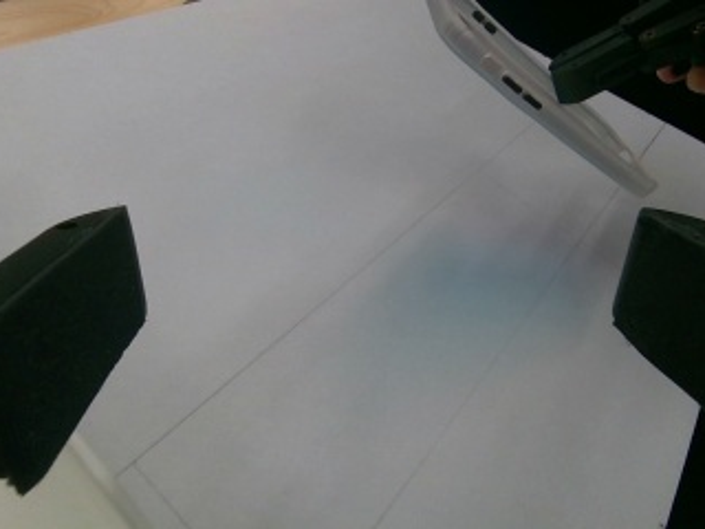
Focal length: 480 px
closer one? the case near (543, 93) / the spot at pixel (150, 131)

case near (543, 93)

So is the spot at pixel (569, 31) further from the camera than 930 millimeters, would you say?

Nope.

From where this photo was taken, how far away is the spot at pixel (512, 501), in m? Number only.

0.225

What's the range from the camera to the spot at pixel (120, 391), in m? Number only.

0.214

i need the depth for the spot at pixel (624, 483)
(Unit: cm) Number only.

24.4

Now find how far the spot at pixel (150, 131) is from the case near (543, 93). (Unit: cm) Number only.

24.8

